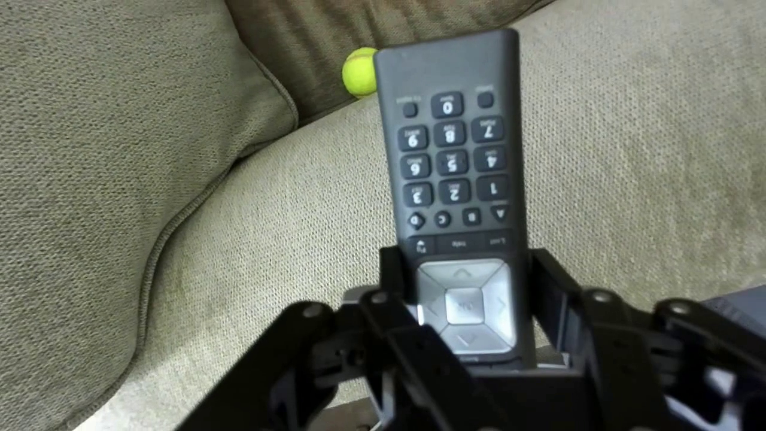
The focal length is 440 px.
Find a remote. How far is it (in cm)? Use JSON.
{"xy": [447, 78], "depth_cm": 14.4}
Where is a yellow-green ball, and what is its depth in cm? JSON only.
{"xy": [360, 84], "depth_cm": 53.7}
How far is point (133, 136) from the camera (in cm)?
34.8
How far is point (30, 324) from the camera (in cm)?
29.8
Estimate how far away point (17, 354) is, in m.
0.296
